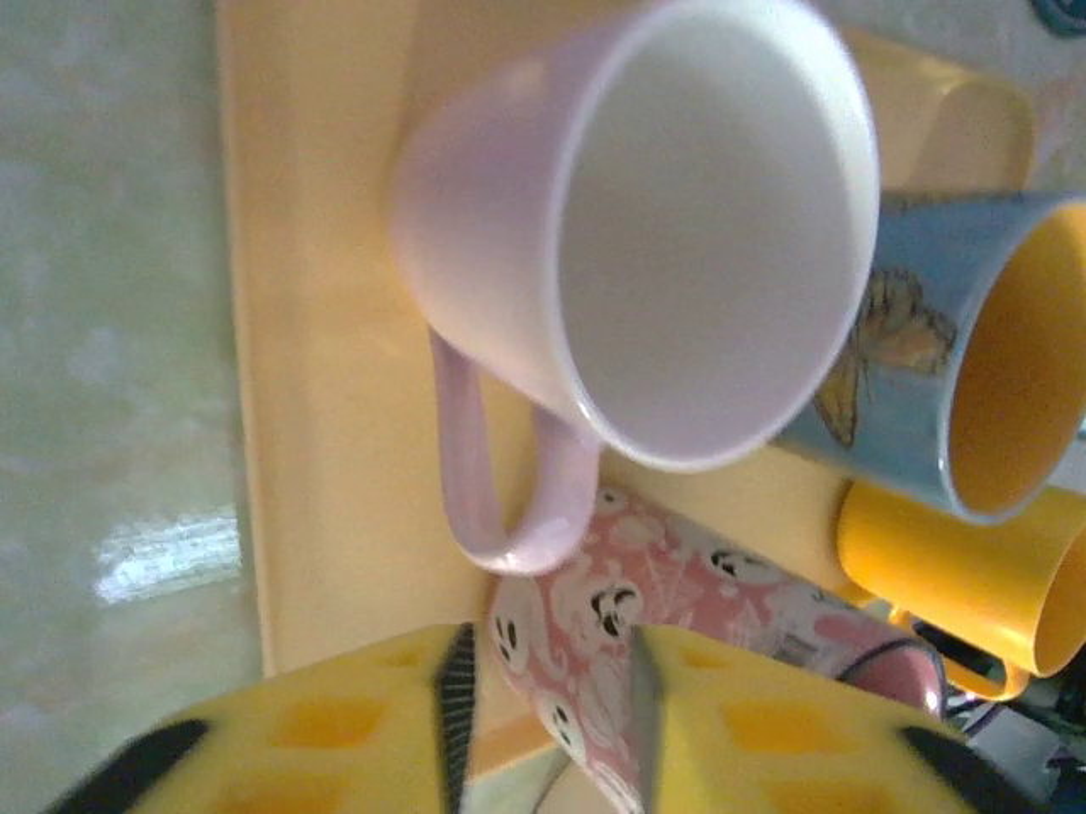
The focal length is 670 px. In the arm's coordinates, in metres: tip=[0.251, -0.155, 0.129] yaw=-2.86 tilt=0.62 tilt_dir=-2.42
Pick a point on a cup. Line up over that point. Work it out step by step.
Cup: pixel (947, 402)
Where the gripper would land: (333, 421)
Error right in the picture: about 0.106 m
Error up in the picture: about 0.017 m
Picture right, in the arm's axes = (cos(yaw), sin(yaw)) = (cos(-2.86), sin(-2.86)) = (-0.961, -0.278)
Picture up, in the arm's axes = (-sin(yaw), cos(yaw)) = (0.278, -0.961)
Move = error right * picture right + error up * picture up = 0.106 * (-0.961, -0.278) + 0.017 * (0.278, -0.961) = (-0.097, -0.046) m
Target = tip + move = (0.251, -0.155) + (-0.097, -0.046) = (0.154, -0.201) m
Distance to move = sqrt((-0.097)^2 + (-0.046)^2) = 0.107 m
Lined up already (within 0.02 m)? 0.107 >= 0.02, so no
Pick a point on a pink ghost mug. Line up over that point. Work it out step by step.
Pink ghost mug: pixel (650, 567)
Where the gripper would land: (333, 421)
Error right in the picture: about 0.073 m
Error up in the picture: about -0.041 m
Picture right, in the arm's axes = (cos(yaw), sin(yaw)) = (cos(-2.86), sin(-2.86)) = (-0.961, -0.278)
Picture up, in the arm's axes = (-sin(yaw), cos(yaw)) = (0.278, -0.961)
Move = error right * picture right + error up * picture up = 0.073 * (-0.961, -0.278) + (-0.041) * (0.278, -0.961) = (-0.082, 0.019) m
Target = tip + move = (0.251, -0.155) + (-0.082, 0.019) = (0.169, -0.136) m
Distance to move = sqrt((-0.082)^2 + 0.019^2) = 0.084 m
Lined up already (within 0.02 m)? 0.084 >= 0.02, so no
